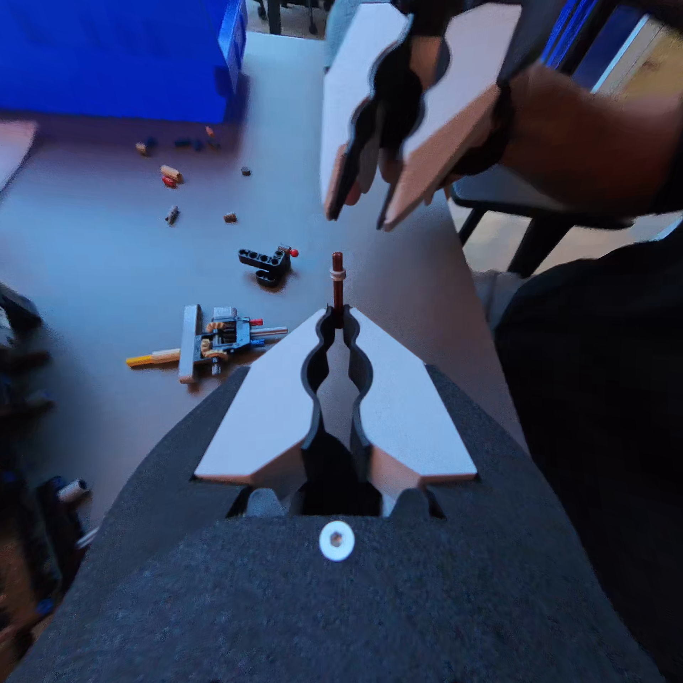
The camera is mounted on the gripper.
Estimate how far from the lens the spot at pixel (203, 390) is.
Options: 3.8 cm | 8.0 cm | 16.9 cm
16.9 cm
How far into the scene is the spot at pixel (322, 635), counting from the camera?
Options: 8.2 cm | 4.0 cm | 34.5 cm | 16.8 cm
4.0 cm
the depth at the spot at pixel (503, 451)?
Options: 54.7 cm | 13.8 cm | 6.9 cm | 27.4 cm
6.9 cm
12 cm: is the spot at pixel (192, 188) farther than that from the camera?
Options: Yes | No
Yes
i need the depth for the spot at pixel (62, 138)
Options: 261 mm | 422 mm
261 mm
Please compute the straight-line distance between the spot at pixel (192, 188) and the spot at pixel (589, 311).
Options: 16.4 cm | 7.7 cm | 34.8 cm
34.8 cm
